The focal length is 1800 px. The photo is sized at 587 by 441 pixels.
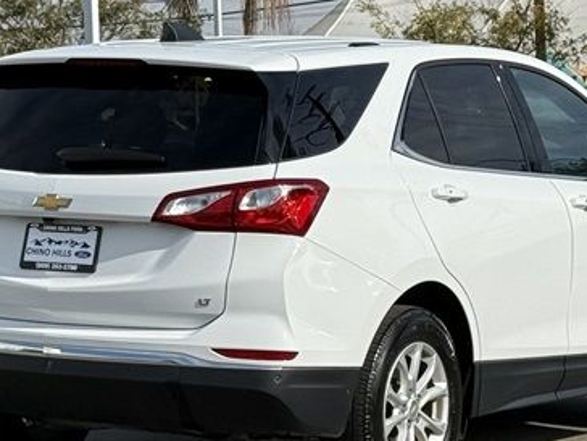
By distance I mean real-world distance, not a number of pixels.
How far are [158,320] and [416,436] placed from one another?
46.6 inches

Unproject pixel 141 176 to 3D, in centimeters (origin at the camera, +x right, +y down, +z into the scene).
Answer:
(-55, -16, 652)

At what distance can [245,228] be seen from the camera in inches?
250

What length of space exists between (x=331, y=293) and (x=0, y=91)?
5.53ft

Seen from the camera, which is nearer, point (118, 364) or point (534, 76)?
point (118, 364)

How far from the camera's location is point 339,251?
21.3 feet

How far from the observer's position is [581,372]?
7.94 metres

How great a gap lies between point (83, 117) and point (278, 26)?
1792 cm

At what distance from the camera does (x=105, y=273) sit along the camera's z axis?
6.55 m

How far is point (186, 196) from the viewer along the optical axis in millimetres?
6428

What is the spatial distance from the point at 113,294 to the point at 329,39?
1.80 m

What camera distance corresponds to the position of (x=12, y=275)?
6.74 metres

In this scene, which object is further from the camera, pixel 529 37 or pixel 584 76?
pixel 584 76

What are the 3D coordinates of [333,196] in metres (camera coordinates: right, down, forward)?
(0.14, -0.09, 6.51)

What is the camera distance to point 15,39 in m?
32.9

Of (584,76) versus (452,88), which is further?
(584,76)

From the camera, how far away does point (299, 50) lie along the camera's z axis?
22.9 feet

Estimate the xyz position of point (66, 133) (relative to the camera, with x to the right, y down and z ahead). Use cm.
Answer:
(-86, -33, 685)

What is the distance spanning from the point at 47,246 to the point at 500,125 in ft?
6.99

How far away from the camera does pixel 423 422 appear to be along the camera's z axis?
275 inches

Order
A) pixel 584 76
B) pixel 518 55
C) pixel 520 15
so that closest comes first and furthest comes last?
pixel 518 55
pixel 520 15
pixel 584 76

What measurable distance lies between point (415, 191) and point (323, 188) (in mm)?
573

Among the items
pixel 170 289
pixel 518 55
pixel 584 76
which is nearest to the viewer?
pixel 170 289
